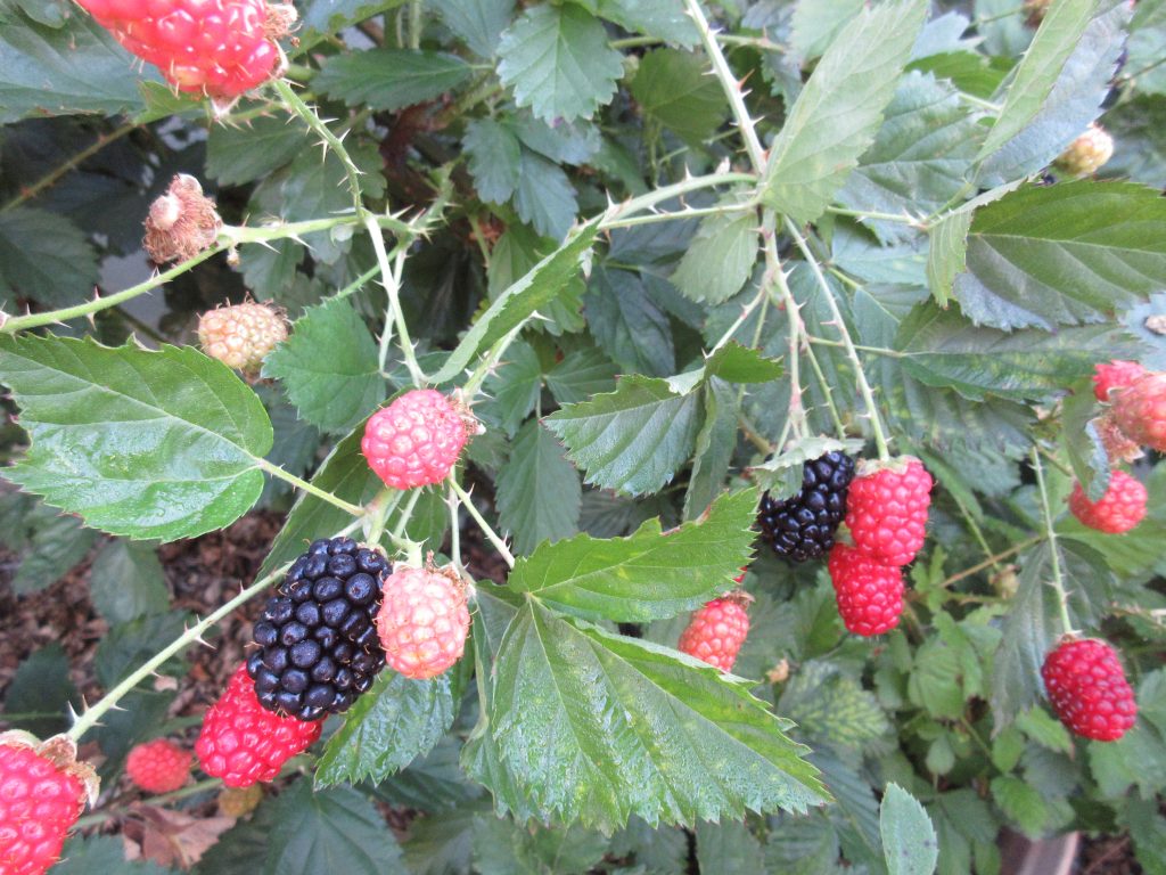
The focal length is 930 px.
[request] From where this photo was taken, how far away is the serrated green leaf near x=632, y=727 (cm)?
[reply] 14.9 cm.
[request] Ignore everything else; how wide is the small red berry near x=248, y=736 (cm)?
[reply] 1.9 cm.
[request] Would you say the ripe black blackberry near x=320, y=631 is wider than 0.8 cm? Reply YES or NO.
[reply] YES.
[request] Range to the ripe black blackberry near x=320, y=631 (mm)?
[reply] 139 mm.
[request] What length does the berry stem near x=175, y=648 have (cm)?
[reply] 5.3 cm.
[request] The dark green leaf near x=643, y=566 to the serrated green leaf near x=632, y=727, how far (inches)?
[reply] 1.0 in.
